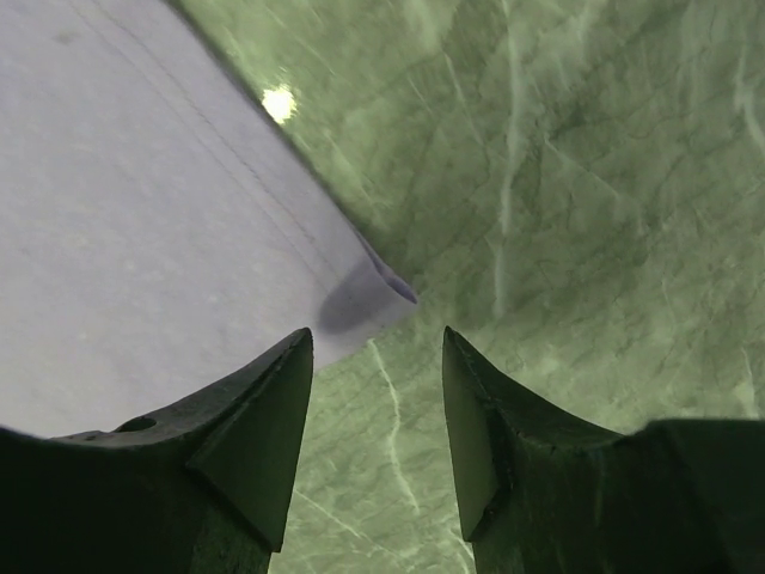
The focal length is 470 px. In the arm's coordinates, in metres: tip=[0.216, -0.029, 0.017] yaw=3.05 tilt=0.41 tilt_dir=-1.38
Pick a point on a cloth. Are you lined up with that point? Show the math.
Cloth: at (171, 239)
Where the gripper would land: (380, 324)
Gap right in the picture ≈ -0.067 m
Gap up in the picture ≈ 0.029 m
Picture right, in the arm's axes = (cos(yaw), sin(yaw)) = (cos(3.05), sin(3.05)) = (-0.996, 0.091)
Picture up, in the arm's axes = (-sin(yaw), cos(yaw)) = (-0.091, -0.996)
Move = gap right × picture right + gap up × picture up = -0.067 × (-0.996, 0.091) + 0.029 × (-0.091, -0.996) = (0.064, -0.035) m
New position = tip + move = (0.216, -0.029) + (0.064, -0.035) = (0.280, -0.064) m
Length of the move = √(0.064² + (-0.035)²) = 0.073 m
Lined up (within 0.02 m)? 0.073 ≥ 0.02, so no
